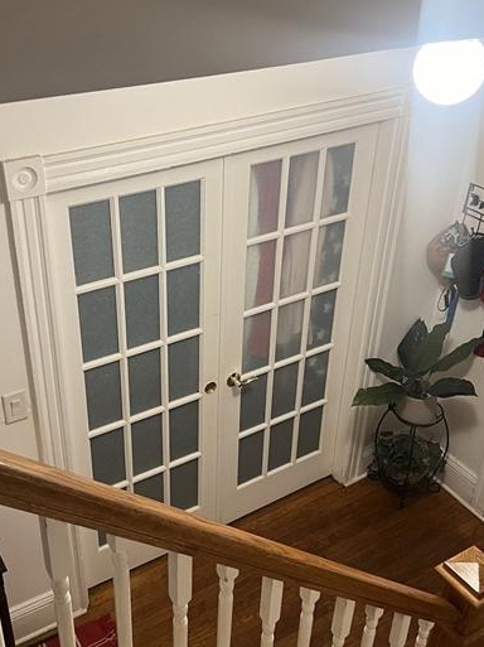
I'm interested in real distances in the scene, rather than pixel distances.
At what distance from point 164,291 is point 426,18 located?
124 cm

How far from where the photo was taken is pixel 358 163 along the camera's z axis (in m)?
3.07

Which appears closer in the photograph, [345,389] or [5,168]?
[5,168]

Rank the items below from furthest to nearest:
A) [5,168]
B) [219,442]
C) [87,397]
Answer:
[219,442] → [87,397] → [5,168]

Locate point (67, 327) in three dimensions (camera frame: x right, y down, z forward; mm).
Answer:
(-586, 13, 2584)

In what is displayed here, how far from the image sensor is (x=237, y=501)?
141 inches

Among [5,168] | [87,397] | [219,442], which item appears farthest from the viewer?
[219,442]

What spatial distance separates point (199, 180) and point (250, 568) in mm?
1696

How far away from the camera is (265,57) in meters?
1.83

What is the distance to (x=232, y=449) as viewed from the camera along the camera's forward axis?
11.1 ft

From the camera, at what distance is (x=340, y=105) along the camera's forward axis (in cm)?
282

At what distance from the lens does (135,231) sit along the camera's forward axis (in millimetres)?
2618

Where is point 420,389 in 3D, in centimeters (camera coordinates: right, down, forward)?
(79, 29, 350)

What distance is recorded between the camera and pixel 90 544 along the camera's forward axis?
10.2 ft

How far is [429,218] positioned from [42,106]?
6.05 ft

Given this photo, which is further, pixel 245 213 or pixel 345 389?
pixel 345 389

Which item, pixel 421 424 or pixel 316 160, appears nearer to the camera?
pixel 316 160

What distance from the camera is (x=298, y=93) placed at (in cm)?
271

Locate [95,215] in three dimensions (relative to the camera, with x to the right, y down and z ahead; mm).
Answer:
(-476, -351, 2494)

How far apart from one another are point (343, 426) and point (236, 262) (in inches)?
47.2

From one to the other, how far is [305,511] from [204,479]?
0.62 metres

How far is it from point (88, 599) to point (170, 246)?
1.52 m

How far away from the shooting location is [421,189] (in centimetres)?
328
